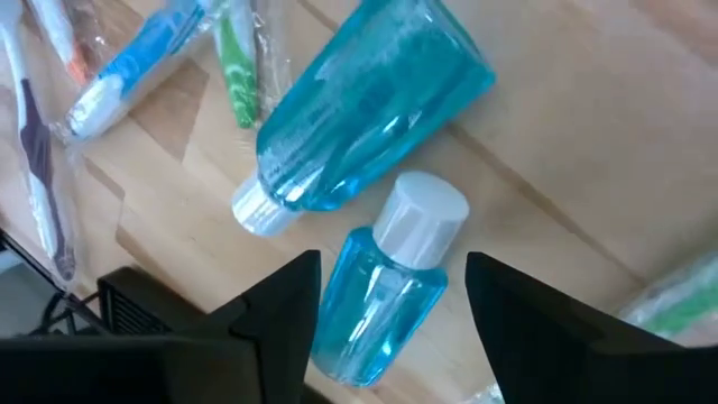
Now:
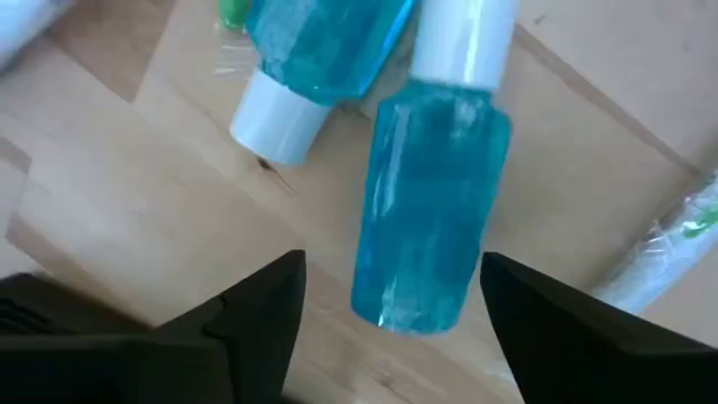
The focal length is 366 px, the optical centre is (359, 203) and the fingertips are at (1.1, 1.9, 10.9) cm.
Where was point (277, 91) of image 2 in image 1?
[263, 194]
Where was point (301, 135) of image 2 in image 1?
[279, 223]
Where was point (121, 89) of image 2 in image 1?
[173, 152]
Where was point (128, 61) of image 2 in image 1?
[175, 133]
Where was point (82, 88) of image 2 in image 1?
[150, 149]
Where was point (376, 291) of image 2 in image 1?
[333, 353]
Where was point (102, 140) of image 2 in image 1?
[165, 186]
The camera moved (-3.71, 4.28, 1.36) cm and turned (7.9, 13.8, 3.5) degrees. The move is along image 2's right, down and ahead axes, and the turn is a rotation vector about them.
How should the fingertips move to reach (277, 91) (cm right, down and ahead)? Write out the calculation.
Match in image 1: (263, 194)
Lens distortion: small
Corrected for the turn = (263, 194) rotated by (-7.9, -13.8, -3.5) degrees = (160, 256)
Shift in y = 256 - 91 = 165 px
Pixels from centre = 256 - 203 = 53 px
Depth = (focal length * move down - pixels from centre * move ahead) / shift = (366 * 4.28 - 53 * 1.36) / 165 = (1566.48 - 72.08) / 165 = 1494.4 / 165 = 9.1 cm
Right of the camera = (x - centre x) * depth / focal length = (277 - 359) * 9.1 / 366 = -2.0 cm
Down from the camera = (y - centre y) * depth / focal length = (91 - 203) * 9.1 / 366 = -2.8 cm
From the fingertips = (right, down, depth) - fingertips = (-2.0, -2.8, 9.1) - (1.1, 1.9, 10.9) = (-3.1, -4.7, -1.8) cm
Would the fingertips close on that exact spot? no
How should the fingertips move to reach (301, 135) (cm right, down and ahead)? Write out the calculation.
Match in image 1: (279, 223)
Lens distortion: small
Corrected for the turn = (279, 223) rotated by (-7.9, -13.8, -3.5) degrees = (180, 287)
Shift in y = 287 - 135 = 152 px
Pixels from centre = 287 - 203 = 84 px
Depth = (focal length * move down - pixels from centre * move ahead) / shift = (366 * 4.28 - 84 * 1.36) / 152 = (1566.48 - 114.24) / 152 = 1452.24 / 152 = 9.6 cm
Right of the camera = (x - centre x) * depth / focal length = (301 - 359) * 9.6 / 366 = -1.5 cm
Down from the camera = (y - centre y) * depth / focal length = (135 - 203) * 9.6 / 366 = -1.8 cm
From the fingertips = (right, down, depth) - fingertips = (-1.5, -1.8, 9.6) - (1.1, 1.9, 10.9) = (-2.6, -3.7, -1.3) cm
Would the fingertips close on that exact spot? no
